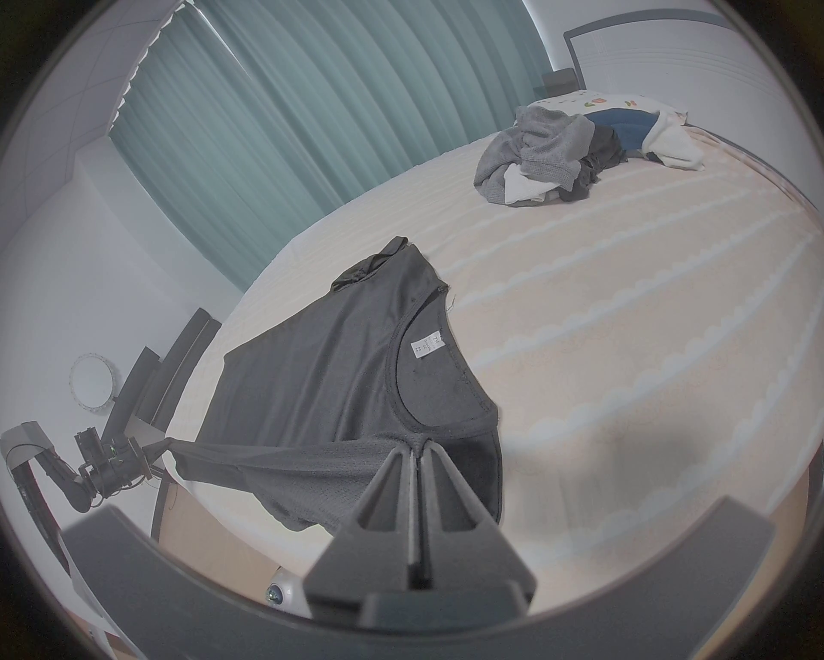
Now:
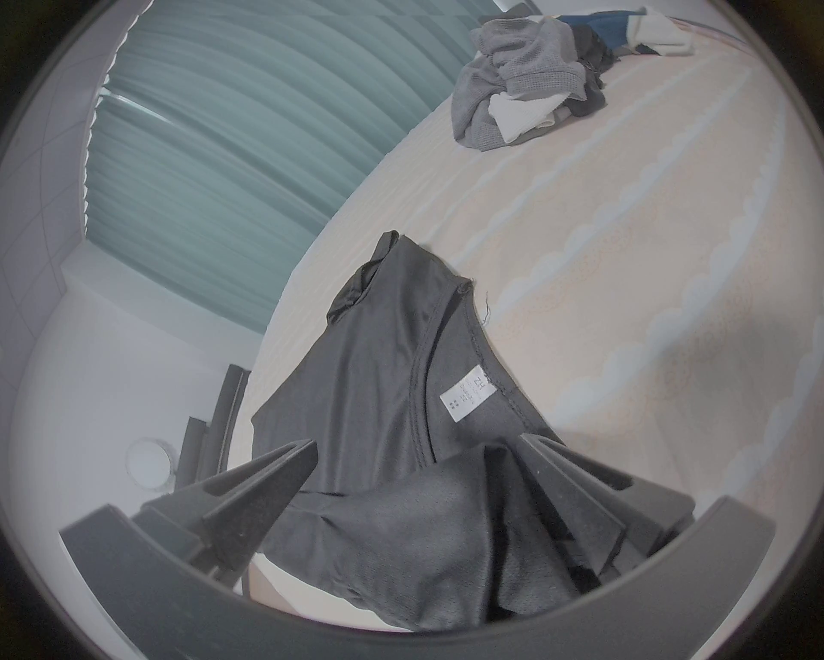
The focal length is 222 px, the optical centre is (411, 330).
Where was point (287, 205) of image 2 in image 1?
[308, 176]
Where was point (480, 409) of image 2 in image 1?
[433, 354]
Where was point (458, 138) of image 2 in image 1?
[476, 184]
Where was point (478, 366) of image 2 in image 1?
[438, 332]
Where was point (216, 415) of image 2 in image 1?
[170, 354]
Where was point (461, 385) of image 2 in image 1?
[425, 340]
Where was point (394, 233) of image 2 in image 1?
[405, 239]
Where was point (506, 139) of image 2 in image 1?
[506, 201]
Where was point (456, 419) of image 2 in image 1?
[417, 357]
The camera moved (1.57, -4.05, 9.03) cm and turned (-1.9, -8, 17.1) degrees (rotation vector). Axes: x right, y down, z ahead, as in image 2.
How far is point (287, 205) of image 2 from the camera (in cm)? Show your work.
In image 1: (308, 176)
Lens distortion: too large to triangulate
Depth by eye ~ 132.0 cm
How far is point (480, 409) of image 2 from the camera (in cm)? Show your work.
In image 1: (433, 354)
Lens distortion: small
Corrected for the turn = (433, 354) rotated by (1.9, 8, -17.1) degrees = (470, 335)
Parallax in y = 335 - 409 = -74 px
Pixels from centre = 335 - 330 = 5 px
Depth = (focal length * move down - pixels from centre * move ahead) / parallax = (222 * (-4.05) - 5 * 9.03) / (-74) = (-899.1 - 45.15) / (-74) = -944.25 / (-74) = 12.8 cm
